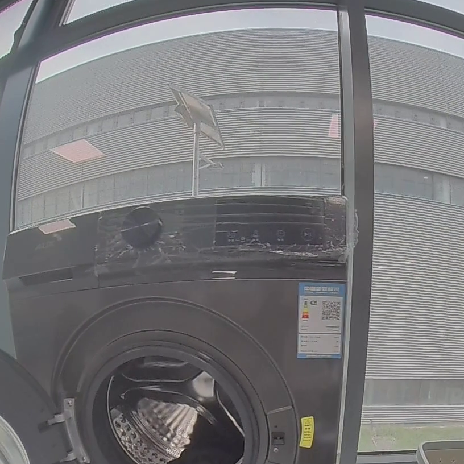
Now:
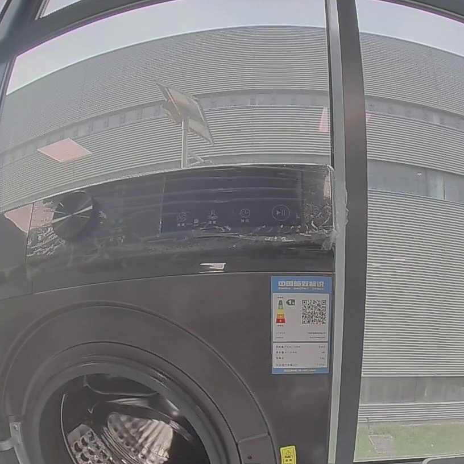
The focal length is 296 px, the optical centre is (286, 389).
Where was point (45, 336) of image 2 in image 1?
[107, 324]
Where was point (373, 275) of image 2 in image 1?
[380, 276]
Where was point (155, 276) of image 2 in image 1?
[208, 279]
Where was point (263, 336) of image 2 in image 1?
[291, 328]
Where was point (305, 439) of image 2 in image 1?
[321, 415]
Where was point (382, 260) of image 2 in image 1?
[389, 263]
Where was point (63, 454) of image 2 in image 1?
[107, 429]
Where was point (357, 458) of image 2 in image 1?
[361, 449]
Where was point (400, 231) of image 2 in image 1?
[406, 234]
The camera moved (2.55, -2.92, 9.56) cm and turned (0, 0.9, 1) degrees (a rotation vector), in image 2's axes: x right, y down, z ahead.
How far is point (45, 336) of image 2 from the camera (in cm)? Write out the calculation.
Match in image 1: (107, 324)
Lens distortion: too large to triangulate
Depth ≈ 32.0 cm
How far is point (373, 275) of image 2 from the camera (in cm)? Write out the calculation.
Match in image 1: (380, 276)
Lens distortion: too large to triangulate
Depth ≈ 91.3 cm
